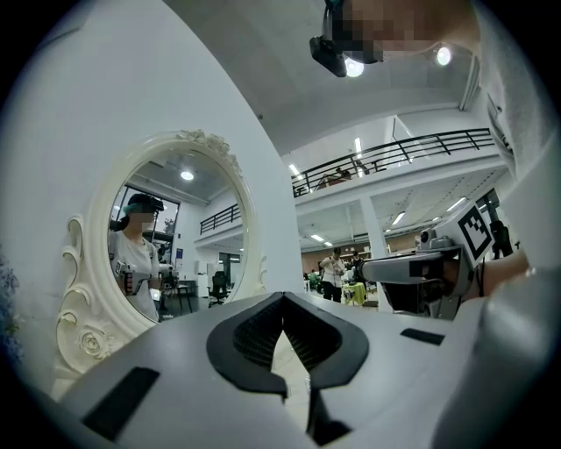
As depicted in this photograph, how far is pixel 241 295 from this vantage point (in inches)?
20.66
